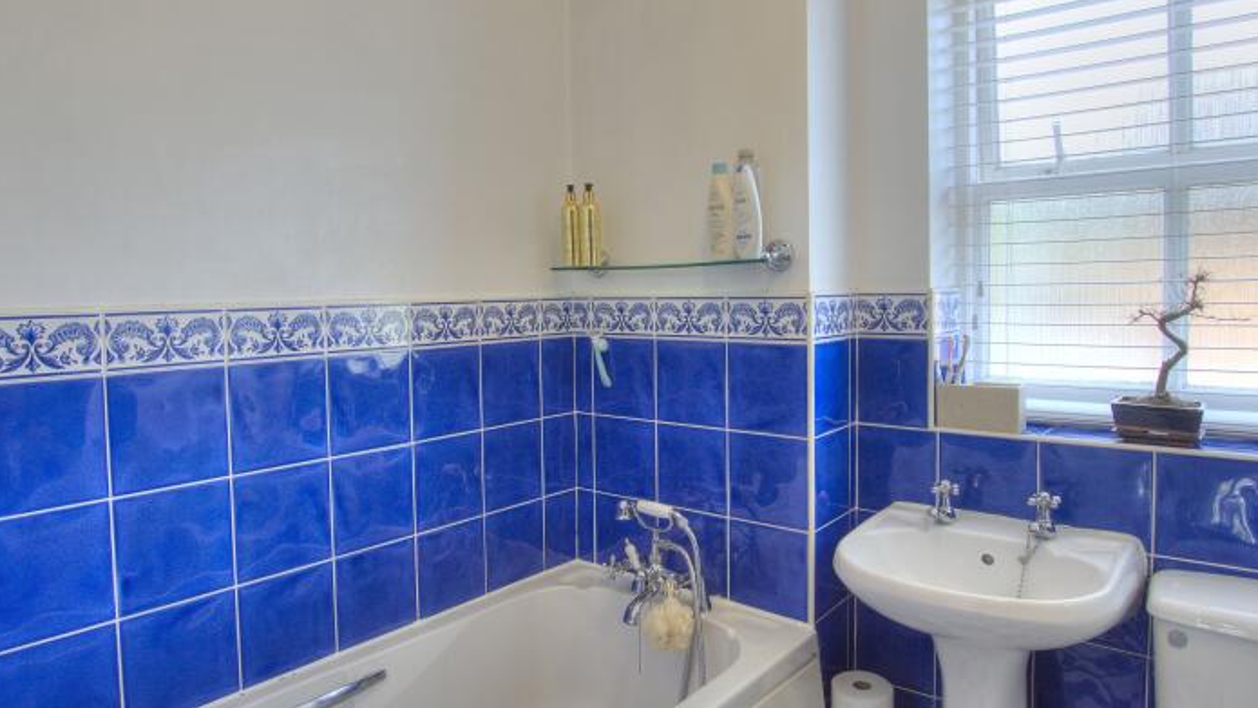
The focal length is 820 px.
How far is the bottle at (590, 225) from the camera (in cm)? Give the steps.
Edges: (588, 182), (594, 267)
Actual span ≈ 21.2 cm
Span in the image = √((594 - 588)² + (267 - 182)²) = 85 px
Distance = focal length · actual span / span in the image = 820 · 21.2 / 85 = 204.5 cm
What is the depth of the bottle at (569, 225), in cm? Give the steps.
Edges: (570, 183), (570, 266)
Actual span ≈ 20.9 cm
Span in the image = 266 - 183 = 83 px
Distance = focal length · actual span / span in the image = 820 · 20.9 / 83 = 206.5 cm
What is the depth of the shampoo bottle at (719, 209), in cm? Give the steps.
Edges: (719, 159), (721, 259)
Actual span ≈ 21.9 cm
Span in the image = √((721 - 719)² + (259 - 159)²) = 100 px
Distance = focal length · actual span / span in the image = 820 · 21.9 / 100 = 179.6 cm
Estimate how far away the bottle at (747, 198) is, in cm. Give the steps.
Edges: (747, 150), (750, 260)
Actual span ≈ 23.5 cm
Span in the image = √((750 - 747)² + (260 - 150)²) = 110 px
Distance = focal length · actual span / span in the image = 820 · 23.5 / 110 = 175.2 cm
